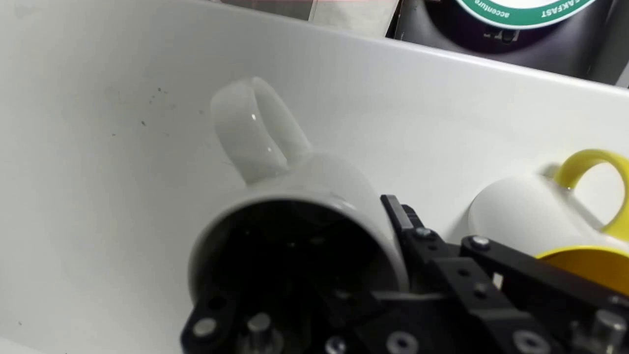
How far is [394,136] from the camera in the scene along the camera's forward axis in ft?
0.90

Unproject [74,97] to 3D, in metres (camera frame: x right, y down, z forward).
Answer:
(-0.231, -0.078, 0.330)

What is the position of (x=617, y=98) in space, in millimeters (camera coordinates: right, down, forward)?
(210, -53, 230)

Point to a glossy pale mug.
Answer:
[331,178]

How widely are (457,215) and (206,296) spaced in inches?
9.80

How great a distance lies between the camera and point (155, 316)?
44.3cm

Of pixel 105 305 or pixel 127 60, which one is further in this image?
pixel 105 305

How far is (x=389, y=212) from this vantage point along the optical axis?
0.484 ft

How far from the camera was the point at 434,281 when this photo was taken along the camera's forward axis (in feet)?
0.32

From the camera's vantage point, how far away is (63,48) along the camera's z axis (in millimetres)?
311

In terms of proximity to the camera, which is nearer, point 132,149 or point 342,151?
point 342,151

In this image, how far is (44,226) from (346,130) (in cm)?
40.1

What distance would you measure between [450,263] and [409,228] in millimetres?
31

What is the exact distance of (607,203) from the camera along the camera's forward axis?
0.843 ft

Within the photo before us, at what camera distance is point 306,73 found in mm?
270

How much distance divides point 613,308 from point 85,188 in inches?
17.29

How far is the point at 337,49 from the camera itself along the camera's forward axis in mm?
258

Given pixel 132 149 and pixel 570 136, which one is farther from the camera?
pixel 132 149
